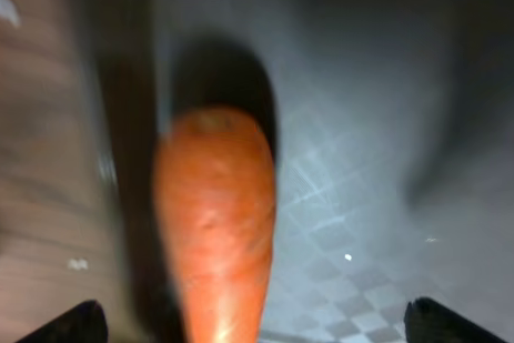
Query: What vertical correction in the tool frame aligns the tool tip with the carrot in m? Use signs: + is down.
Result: -0.040
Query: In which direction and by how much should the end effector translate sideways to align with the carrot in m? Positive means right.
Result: -0.008
